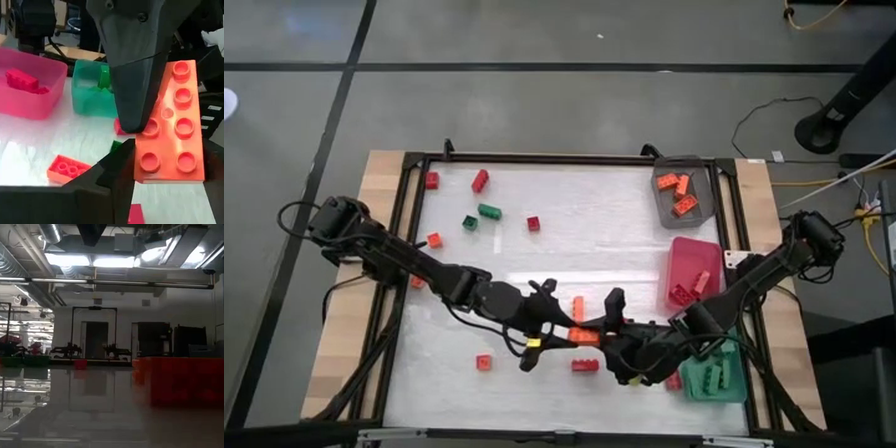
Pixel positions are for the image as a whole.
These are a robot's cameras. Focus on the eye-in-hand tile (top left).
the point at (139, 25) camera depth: 10.3 cm
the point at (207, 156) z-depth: 8.2 cm
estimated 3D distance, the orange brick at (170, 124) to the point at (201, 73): 6.5 cm
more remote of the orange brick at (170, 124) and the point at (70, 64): the point at (70, 64)
